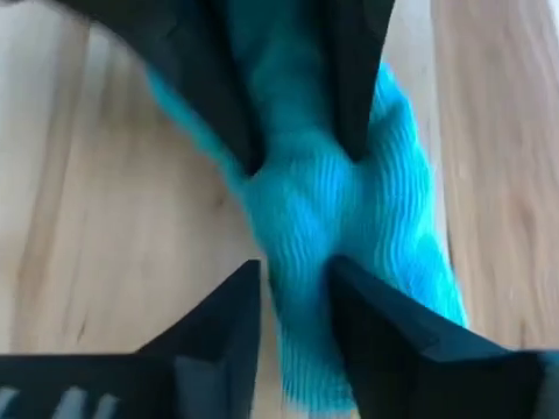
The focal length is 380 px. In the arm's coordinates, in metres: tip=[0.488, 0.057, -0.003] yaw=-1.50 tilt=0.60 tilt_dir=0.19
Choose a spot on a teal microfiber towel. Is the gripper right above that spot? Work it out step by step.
Teal microfiber towel: at (331, 205)
Spot straight below the gripper: (297, 275)
Error right in the picture ≈ 0.009 m
Error up in the picture ≈ 0.017 m
Picture right, in the arm's axes = (cos(yaw), sin(yaw)) = (cos(-1.50), sin(-1.50)) = (0.071, -0.997)
Picture up, in the arm's axes = (-sin(yaw), cos(yaw)) = (0.997, 0.071)
Move = error right * picture right + error up * picture up = 0.009 * (0.071, -0.997) + 0.017 * (0.997, 0.071) = (0.018, -0.008) m
New position = tip + move = (0.488, 0.057) + (0.018, -0.008) = (0.506, 0.049) m
Length of the move = sqrt(0.018^2 + (-0.008)^2) = 0.01970 m
Lined up (within 0.02 m)? 0.01970 < 0.02, so yes
